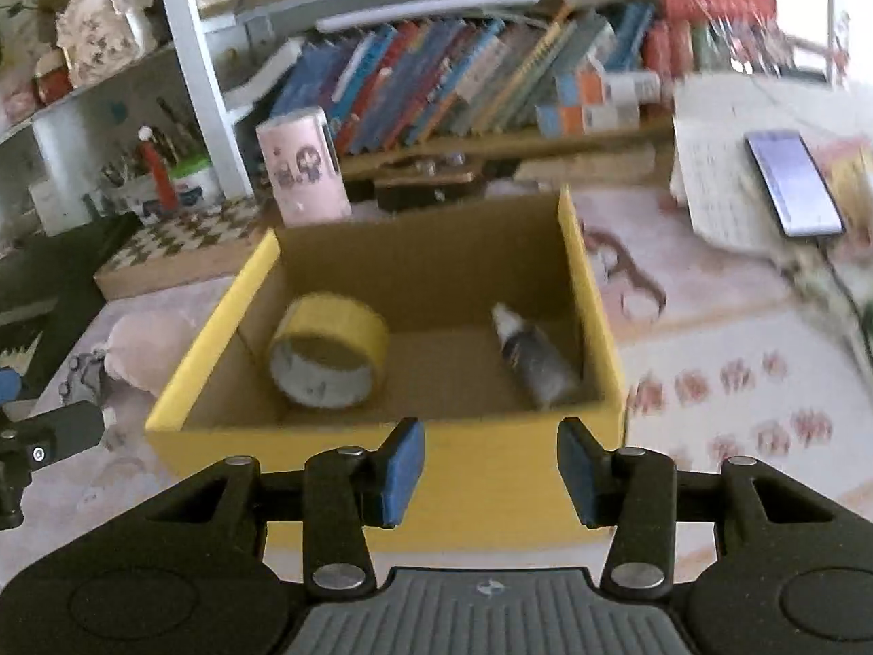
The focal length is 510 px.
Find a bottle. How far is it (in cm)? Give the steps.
Location: (545, 373)
Edges: (510, 368), (549, 340)
Span in pixels = √((549 - 510)² + (368 - 340)²) = 48 px
True span ≈ 3.4 cm
Distance from the camera = focal length × true span / span in pixels = 510 × 3.4 / 48 = 36.1 cm
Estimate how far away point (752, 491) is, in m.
0.07
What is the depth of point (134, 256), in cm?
58.9
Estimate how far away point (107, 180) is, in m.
0.80
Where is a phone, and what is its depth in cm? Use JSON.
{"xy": [805, 207], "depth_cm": 43.8}
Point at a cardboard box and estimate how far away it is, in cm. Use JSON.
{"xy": [435, 272], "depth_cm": 40.2}
